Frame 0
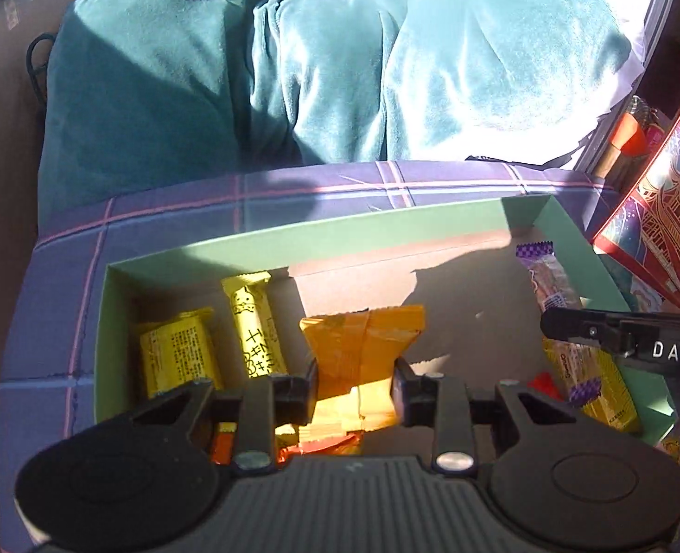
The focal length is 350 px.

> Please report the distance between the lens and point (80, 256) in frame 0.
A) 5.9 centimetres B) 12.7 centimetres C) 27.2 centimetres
C
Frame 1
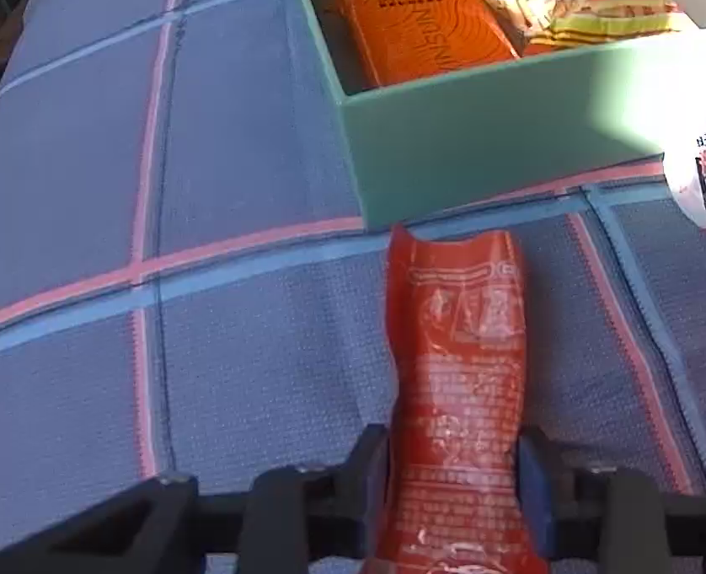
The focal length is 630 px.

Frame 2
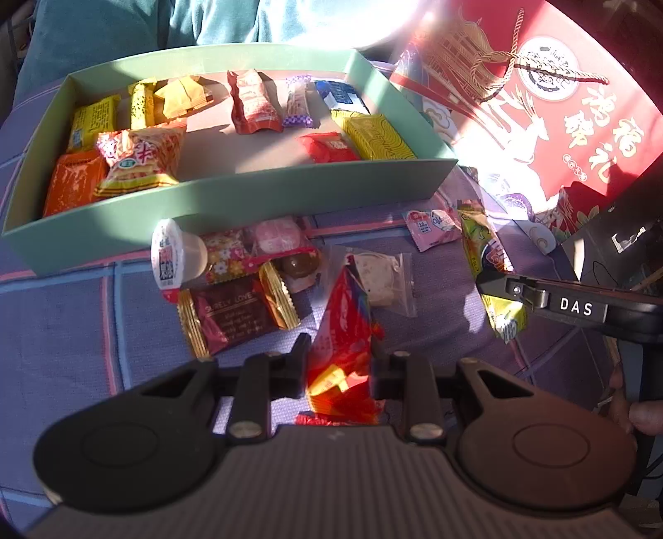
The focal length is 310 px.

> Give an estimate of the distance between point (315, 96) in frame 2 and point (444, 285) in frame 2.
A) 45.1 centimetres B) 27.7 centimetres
B
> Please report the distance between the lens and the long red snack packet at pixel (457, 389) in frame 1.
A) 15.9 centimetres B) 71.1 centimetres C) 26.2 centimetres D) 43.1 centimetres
A
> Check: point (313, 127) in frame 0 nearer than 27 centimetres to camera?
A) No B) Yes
A
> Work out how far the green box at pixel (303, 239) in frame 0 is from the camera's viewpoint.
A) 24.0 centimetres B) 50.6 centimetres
A
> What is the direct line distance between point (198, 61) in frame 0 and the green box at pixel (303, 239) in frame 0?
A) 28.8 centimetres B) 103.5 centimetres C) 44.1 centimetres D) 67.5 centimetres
A
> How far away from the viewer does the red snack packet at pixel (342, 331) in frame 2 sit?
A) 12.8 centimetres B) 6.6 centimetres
A
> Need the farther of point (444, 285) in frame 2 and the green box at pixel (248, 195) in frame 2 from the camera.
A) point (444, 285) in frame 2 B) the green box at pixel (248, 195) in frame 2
A
